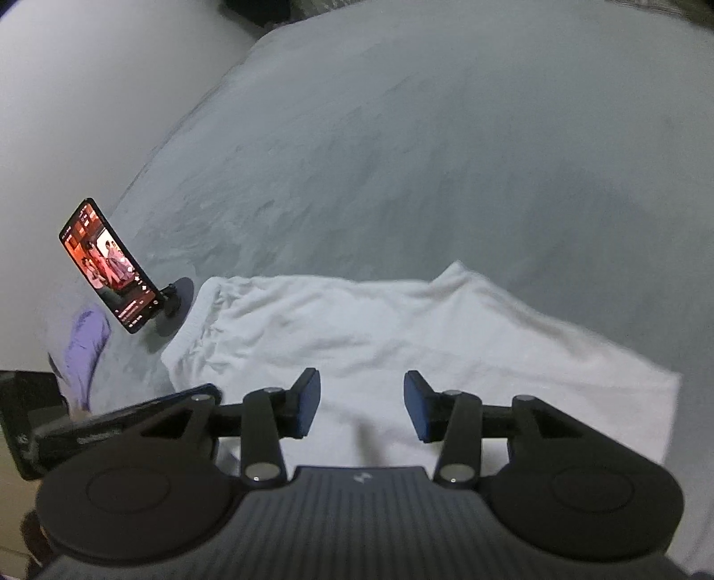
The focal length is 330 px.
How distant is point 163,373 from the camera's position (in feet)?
1.072

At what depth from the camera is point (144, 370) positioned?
34.7cm

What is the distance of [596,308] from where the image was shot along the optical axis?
0.171 metres

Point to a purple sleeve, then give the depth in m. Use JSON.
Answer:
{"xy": [85, 339], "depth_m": 0.453}

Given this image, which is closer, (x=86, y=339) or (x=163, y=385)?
(x=163, y=385)

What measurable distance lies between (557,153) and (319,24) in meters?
1.140

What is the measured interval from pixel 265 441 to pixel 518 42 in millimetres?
572

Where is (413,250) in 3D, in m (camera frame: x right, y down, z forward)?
(0.040, -0.034, 0.256)

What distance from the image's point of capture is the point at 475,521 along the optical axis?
0.137ft

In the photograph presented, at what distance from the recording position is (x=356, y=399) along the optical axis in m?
0.213

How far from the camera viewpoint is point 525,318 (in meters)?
0.188

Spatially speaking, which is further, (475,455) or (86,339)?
(86,339)

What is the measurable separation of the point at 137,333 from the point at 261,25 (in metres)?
2.322

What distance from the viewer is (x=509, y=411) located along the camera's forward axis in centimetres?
8.3

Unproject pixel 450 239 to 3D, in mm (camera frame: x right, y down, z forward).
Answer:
(68, -42, 245)

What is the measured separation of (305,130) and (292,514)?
0.490 meters

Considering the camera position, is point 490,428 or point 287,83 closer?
point 490,428

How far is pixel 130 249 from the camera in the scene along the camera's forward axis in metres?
0.550
